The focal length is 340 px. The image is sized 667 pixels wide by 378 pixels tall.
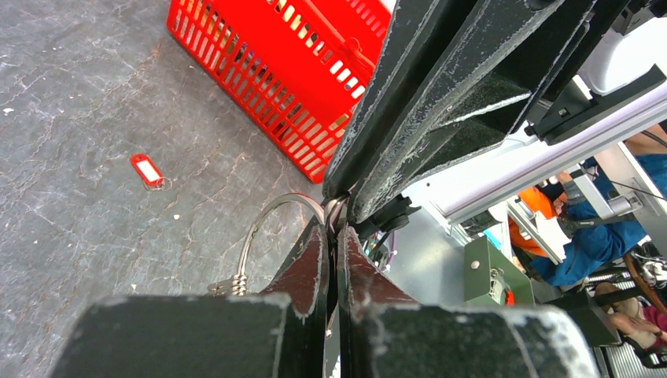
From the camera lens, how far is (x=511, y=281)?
34.57 inches

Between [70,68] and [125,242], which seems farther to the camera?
[70,68]

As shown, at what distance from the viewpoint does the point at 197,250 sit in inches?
16.69

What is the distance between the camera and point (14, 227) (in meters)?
0.318

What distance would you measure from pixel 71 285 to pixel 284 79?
1.220ft

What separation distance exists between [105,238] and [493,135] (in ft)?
1.292

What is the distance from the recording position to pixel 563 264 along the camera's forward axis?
1403mm

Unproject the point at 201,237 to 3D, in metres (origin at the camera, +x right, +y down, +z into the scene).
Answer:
(-0.176, 0.061, 0.436)

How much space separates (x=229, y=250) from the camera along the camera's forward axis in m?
0.453

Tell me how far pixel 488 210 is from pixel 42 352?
2.832ft

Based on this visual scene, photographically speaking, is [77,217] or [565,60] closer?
[565,60]

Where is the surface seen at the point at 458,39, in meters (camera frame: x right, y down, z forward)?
(0.034, -0.042, 0.095)

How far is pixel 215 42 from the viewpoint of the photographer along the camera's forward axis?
0.536 meters

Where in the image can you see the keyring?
(263,224)

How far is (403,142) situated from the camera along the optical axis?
10.0 cm

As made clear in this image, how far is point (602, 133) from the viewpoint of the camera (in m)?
0.676

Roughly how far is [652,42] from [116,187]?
561 mm

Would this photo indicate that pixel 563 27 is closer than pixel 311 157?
Yes
